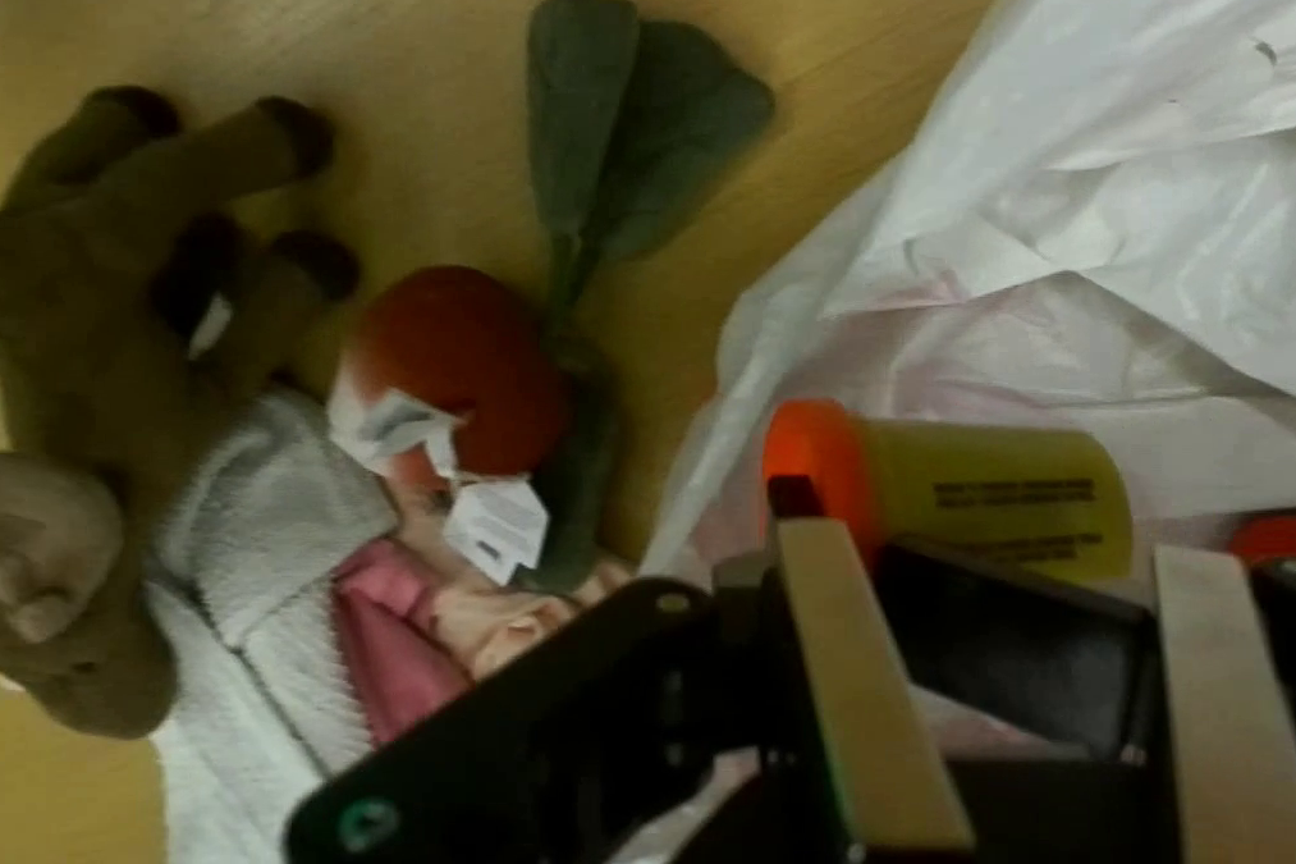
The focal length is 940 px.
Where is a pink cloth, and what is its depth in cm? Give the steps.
Position in the image: (407, 676)
Opposite edges: (341, 653), (433, 625)
Size in pixels = √((433 − 341)² + (653 − 625)²) = 96 px
True size ≈ 3.6 cm
Distance from the camera = focal length × true size / size in pixels = 940 × 3.6 / 96 = 35.2 cm
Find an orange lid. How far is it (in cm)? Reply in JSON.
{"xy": [810, 446], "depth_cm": 16.2}
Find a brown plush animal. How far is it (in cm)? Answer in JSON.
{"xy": [21, 522], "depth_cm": 27.8}
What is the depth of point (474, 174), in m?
0.345
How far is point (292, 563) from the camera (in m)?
0.345
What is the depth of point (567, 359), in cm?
34.4
